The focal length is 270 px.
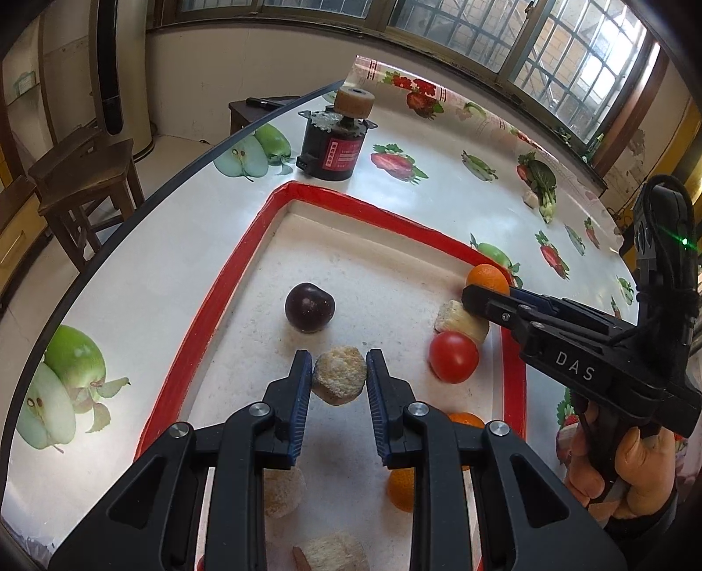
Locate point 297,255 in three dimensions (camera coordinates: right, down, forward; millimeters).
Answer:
(-28, -23, 189)

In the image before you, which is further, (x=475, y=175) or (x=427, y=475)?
(x=475, y=175)

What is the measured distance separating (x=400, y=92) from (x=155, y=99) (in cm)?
176.2

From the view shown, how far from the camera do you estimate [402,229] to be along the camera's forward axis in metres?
0.197

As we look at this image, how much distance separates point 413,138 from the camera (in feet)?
1.208

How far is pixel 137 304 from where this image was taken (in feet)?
0.437

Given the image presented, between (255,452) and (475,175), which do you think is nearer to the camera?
(255,452)

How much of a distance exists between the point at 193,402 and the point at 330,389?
0.078m

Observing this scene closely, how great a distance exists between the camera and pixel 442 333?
0.159 meters

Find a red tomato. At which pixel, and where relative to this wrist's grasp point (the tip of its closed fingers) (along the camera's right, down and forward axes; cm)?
[453,357], offset (7.0, 0.6, 1.7)

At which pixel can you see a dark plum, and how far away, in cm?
[309,306], 14.7 cm

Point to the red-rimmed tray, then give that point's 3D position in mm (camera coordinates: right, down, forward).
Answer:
(228, 281), at (-60, -4, 142)

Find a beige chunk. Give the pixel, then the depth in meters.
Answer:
(452,317), 0.166 meters

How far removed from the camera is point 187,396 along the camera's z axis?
119 mm

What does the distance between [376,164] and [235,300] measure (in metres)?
0.227

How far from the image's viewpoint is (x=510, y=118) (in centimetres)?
85.4

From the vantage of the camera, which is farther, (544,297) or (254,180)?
(254,180)

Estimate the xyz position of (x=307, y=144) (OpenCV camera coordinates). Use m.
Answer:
(-0.028, -0.134, 0.227)

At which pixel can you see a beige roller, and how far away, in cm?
[354,103], 19.0 cm

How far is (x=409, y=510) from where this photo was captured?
0.100m

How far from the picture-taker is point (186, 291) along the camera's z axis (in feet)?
0.500

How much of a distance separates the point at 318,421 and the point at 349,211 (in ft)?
0.476
